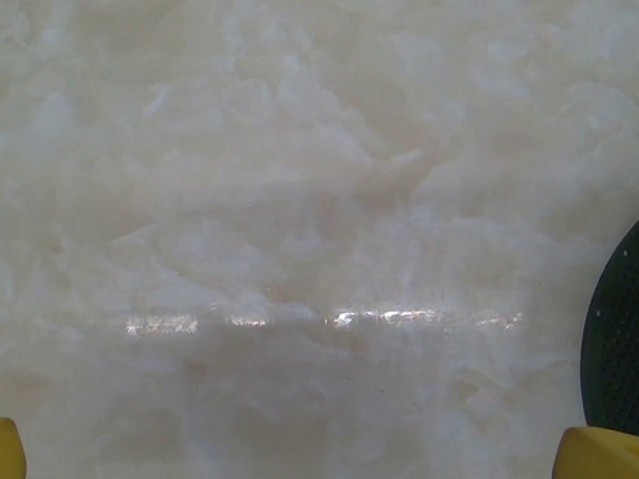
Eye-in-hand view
Calculate the distance from pixel (500, 36) to pixel (630, 294). Measure in centimeters.
13.0

distance pixel (431, 268) and pixel (502, 131)
Measure in centimeters.
7.2

Can you tell how far pixel (315, 283) is from the camera, in centimeters?
24.3

Is distance camera to pixel (630, 294) smaller than 20 cm? Return a boolean.
false

What distance separates pixel (502, 131) from the camera, in centimeters?
25.3

